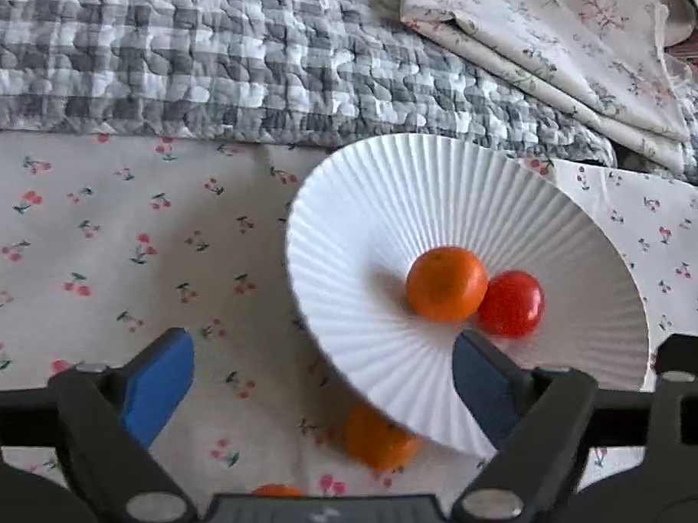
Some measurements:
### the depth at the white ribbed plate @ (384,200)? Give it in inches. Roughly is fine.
13 in

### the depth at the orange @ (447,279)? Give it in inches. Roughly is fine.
11 in

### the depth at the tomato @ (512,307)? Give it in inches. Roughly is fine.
11 in

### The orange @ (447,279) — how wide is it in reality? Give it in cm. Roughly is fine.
4 cm

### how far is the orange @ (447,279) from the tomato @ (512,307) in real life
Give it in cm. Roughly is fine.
4 cm

